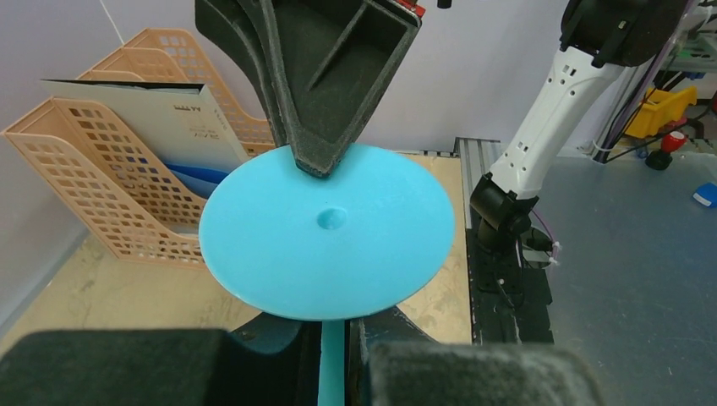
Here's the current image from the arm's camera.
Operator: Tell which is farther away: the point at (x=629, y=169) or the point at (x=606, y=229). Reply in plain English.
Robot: Of the point at (x=629, y=169) and the point at (x=606, y=229), the one sitting further away is the point at (x=629, y=169).
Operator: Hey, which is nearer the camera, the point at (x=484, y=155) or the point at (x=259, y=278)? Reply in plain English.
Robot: Comparing the point at (x=484, y=155) and the point at (x=259, y=278), the smaller distance from the camera belongs to the point at (x=259, y=278).
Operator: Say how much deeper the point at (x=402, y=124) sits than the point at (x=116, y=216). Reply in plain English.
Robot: Measured from the camera, the point at (x=402, y=124) sits behind the point at (x=116, y=216) by 28.8 cm.
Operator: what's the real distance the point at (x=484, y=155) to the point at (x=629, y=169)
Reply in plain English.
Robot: In the real scene, the point at (x=484, y=155) and the point at (x=629, y=169) are separated by 29.7 cm, point to point.
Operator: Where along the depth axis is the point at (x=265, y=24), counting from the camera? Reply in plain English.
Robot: The point at (x=265, y=24) is at a depth of 14.1 cm.
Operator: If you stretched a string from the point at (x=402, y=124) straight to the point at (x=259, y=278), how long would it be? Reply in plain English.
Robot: The point at (x=402, y=124) and the point at (x=259, y=278) sit about 77.5 cm from each other.
